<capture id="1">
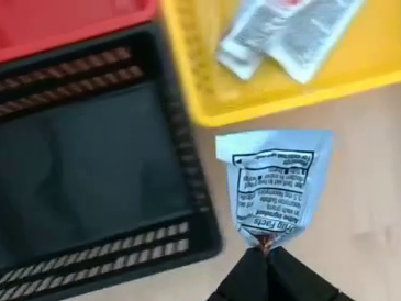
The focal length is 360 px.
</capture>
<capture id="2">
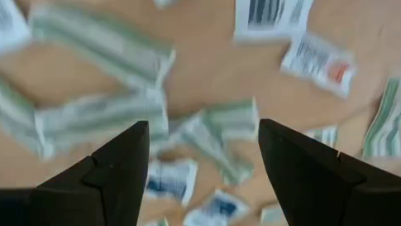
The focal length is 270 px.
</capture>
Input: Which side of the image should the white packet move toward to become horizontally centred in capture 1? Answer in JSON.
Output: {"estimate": "left"}
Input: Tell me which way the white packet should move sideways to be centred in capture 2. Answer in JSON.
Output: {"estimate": "left"}
